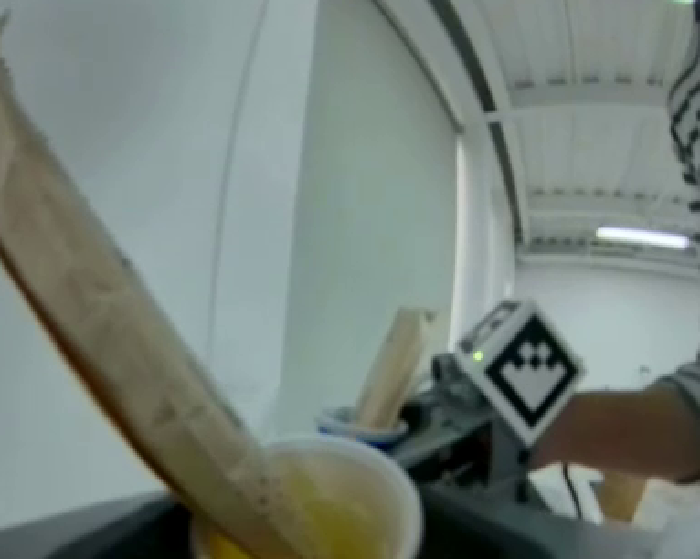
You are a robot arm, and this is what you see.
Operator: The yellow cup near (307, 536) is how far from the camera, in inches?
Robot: 2.4 inches
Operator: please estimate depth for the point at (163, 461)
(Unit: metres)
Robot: 0.045 metres
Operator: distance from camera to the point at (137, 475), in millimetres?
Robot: 151 millimetres
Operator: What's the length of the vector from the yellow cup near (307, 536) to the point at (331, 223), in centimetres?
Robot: 62.8 centimetres
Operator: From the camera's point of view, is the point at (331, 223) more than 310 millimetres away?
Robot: yes
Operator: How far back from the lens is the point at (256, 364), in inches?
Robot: 10.6 inches
